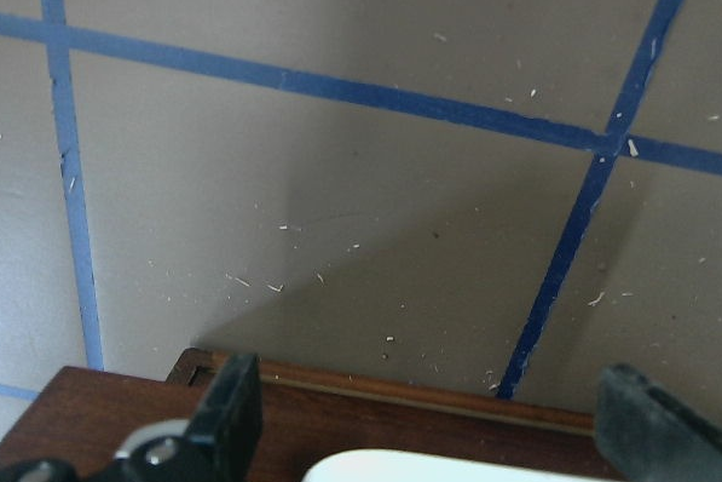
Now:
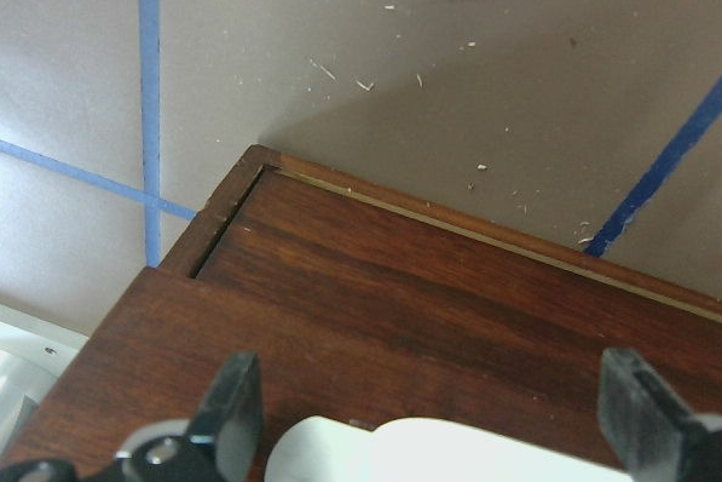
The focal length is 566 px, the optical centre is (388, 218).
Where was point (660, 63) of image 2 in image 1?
[508, 241]
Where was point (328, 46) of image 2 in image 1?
[239, 262]
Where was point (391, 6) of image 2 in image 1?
[284, 227]
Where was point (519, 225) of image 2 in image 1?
[434, 382]
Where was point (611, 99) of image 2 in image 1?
[479, 272]
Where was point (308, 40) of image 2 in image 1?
[221, 259]
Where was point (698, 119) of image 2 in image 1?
[552, 278]
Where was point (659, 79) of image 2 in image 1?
[511, 252]
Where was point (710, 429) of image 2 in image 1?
on the gripper
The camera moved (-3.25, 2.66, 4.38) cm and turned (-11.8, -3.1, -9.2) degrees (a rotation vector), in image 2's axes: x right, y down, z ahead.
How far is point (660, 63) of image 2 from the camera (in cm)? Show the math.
In image 1: (508, 241)
Lens distortion: small
Without the rotation = (508, 241) rotated by (11.8, 3.1, 9.2) degrees = (546, 146)
Shift in x = 546 − 660 = -114 px
Pixels from centre = 546 − 388 = 158 px
Depth = (focal length × move right − pixels from centre × move ahead) / shift = (566 × (-3.25) − 158 × 4.38) / (-114) = (-1839.5 − 692.04) / (-114) = -2531.54 / (-114) = 22.2 cm
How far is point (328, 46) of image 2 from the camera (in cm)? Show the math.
In image 1: (239, 262)
Lens distortion: small
Without the rotation = (239, 262) rotated by (11.8, 3.1, 9.2) degrees = (274, 124)
Shift in y = 124 − 46 = 78 px
Pixels from centre = 124 − 218 = -94 px
Depth = (focal length × move down − pixels from centre × move ahead) / shift = (566 × 2.66 − (-94) × 4.38) / 78 = (1505.56 − (-411.72)) / 78 = 1917.28 / 78 = 24.6 cm
